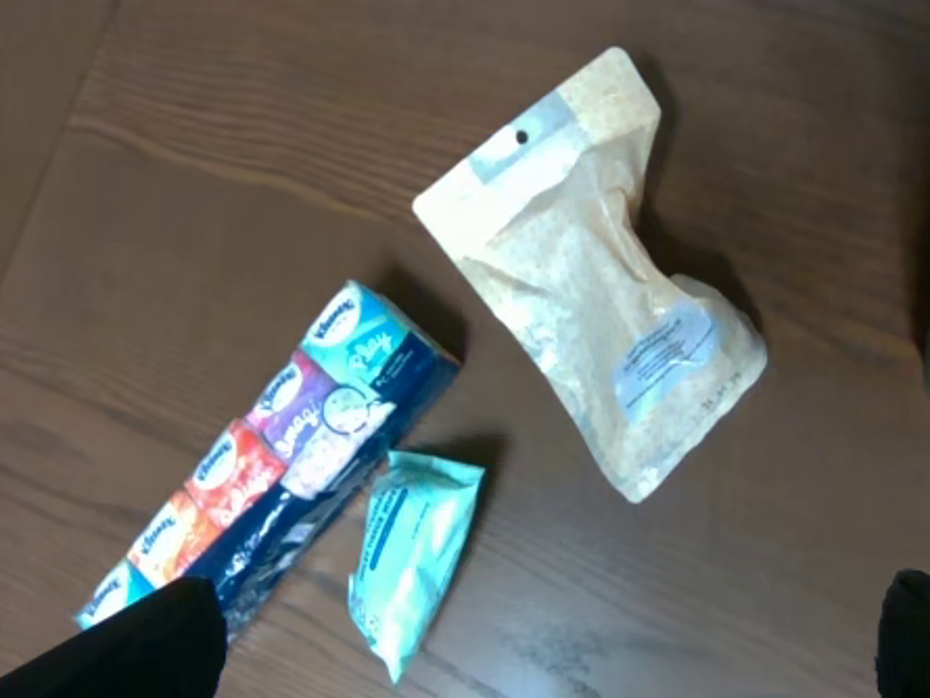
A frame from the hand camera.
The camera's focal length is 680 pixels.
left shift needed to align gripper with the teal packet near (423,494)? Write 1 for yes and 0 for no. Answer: 1
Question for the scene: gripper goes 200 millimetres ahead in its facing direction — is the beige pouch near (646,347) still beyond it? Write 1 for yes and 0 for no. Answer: 1
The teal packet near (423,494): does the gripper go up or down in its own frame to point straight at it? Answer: Down.
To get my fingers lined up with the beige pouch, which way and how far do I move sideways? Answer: Right by 77 millimetres.
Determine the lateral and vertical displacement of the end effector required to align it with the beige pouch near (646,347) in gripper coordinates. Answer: Right by 77 millimetres and down by 71 millimetres.
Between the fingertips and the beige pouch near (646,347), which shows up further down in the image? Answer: The fingertips.
